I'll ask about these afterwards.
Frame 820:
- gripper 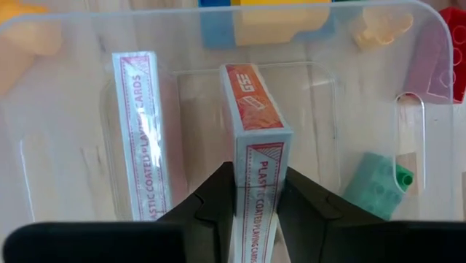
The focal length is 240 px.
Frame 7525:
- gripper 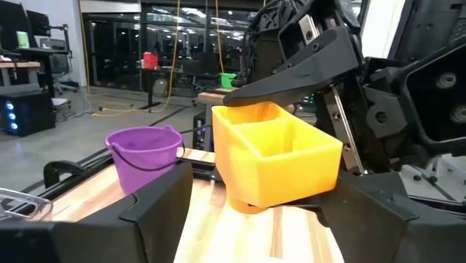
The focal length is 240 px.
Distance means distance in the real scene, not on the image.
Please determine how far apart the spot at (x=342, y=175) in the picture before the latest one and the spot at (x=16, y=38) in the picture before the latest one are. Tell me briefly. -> 248mm or so.
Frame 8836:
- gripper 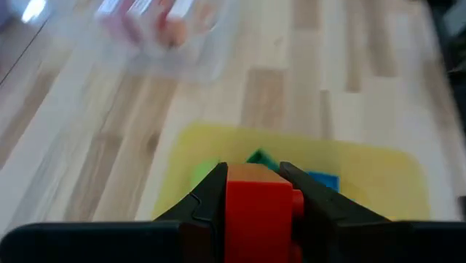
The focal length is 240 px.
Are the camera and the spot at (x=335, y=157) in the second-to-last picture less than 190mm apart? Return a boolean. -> true
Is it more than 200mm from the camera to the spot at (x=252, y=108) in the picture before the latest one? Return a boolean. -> false
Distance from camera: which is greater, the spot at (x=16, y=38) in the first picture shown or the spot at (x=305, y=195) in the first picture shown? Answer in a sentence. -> The spot at (x=16, y=38) in the first picture shown is more distant.
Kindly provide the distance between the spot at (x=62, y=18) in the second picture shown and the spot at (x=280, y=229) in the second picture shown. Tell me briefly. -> ~5529mm
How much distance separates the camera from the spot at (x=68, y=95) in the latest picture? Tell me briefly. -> Approximately 315mm.
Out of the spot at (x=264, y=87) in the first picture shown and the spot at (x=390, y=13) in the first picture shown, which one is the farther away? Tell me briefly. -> Probably the spot at (x=390, y=13) in the first picture shown.
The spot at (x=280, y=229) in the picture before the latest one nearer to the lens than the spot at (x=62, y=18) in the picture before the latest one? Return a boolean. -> true
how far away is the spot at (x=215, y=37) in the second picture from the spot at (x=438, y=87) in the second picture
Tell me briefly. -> About 4940mm apart.
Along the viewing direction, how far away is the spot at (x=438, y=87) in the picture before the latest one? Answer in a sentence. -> That's 133mm.
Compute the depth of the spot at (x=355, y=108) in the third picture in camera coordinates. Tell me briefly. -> About 283mm.
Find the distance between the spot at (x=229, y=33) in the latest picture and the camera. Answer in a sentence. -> I'd estimate 350mm.
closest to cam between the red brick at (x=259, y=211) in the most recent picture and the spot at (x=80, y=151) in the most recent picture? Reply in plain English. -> The red brick at (x=259, y=211) in the most recent picture, by the look of it.
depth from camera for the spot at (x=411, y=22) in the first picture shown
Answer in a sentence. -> It's roughly 184mm from the lens.
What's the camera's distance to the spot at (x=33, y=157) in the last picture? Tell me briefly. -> About 277mm from the camera.
